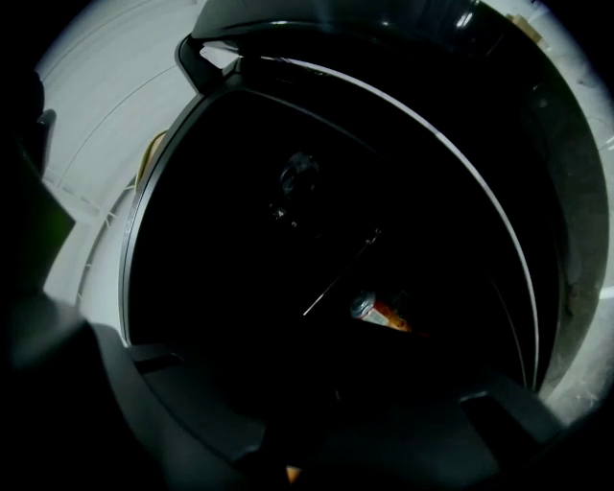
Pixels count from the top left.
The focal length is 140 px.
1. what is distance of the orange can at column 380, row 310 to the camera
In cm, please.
Close to 20.8 centimeters.
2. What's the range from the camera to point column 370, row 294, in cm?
Its depth is about 22.6 centimeters.
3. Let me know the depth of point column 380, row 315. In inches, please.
Roughly 8.1 inches.
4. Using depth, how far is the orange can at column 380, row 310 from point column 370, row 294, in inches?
It's about 1.2 inches.
